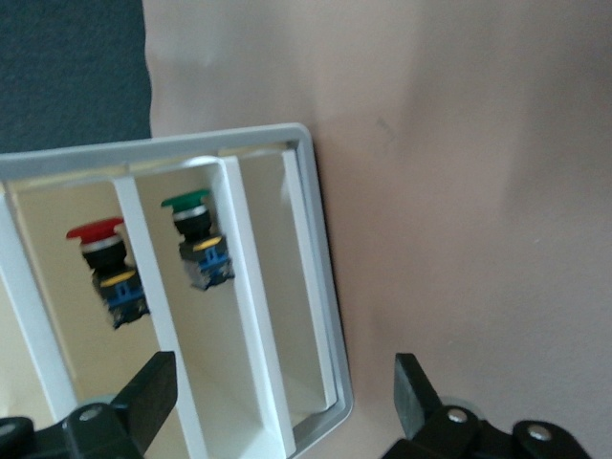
Input: Taking x as the pixel column, increasing rightward, which object would argmin over x return: the green-capped button at (196,234) or the red-capped button at (100,258)?
Output: The red-capped button.
Input: If this image were spun half a turn, would the gripper appear left of the green-capped button at (196,234)?
Output: Yes.
Input: To centre the red-capped button at (100,258) in the frame, would a left or right pan of the camera help?
Output: Left.
